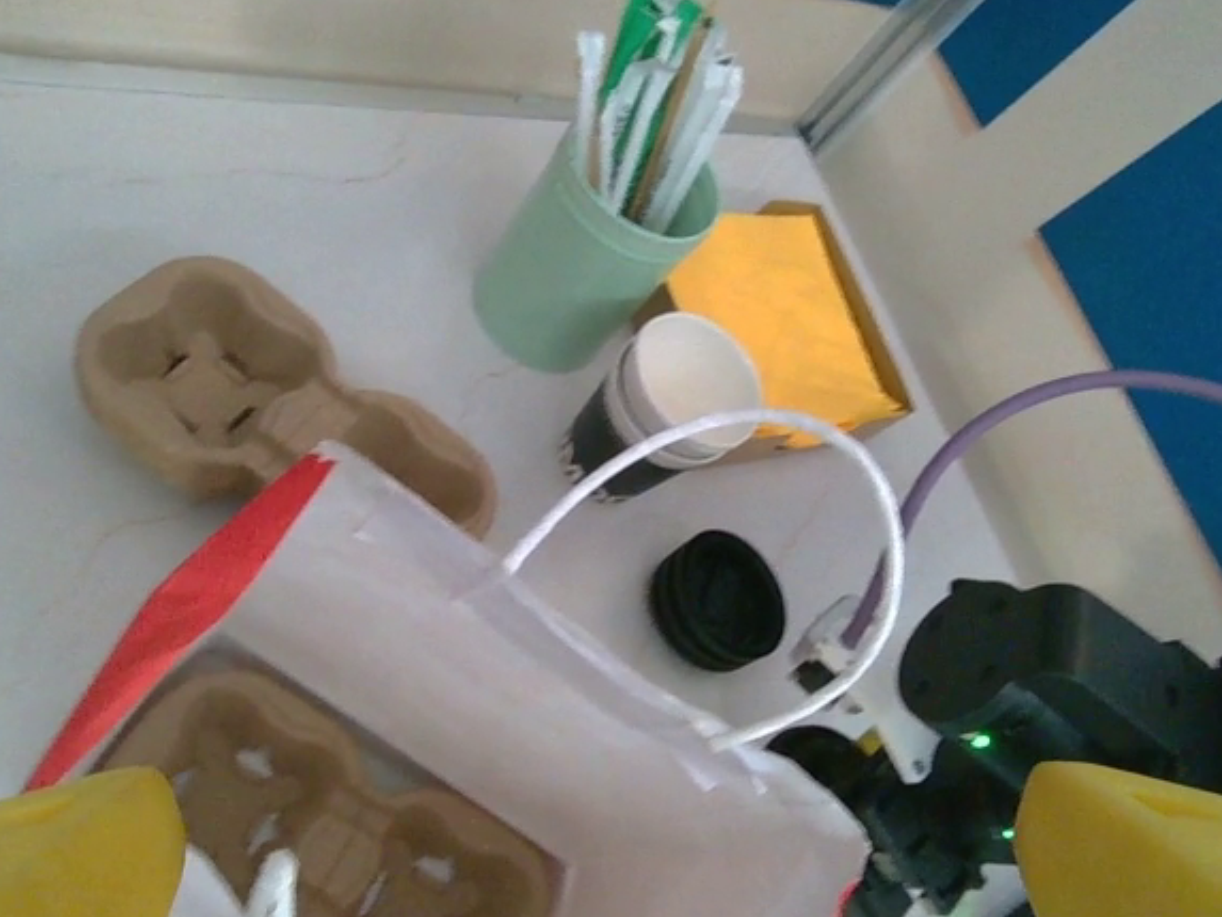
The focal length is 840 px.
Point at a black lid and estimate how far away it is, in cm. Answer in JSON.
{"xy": [717, 606], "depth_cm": 55.8}
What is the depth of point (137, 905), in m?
0.087
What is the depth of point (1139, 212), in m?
0.694
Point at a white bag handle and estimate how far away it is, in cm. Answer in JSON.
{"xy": [869, 649], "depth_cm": 36.8}
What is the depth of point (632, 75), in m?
0.472
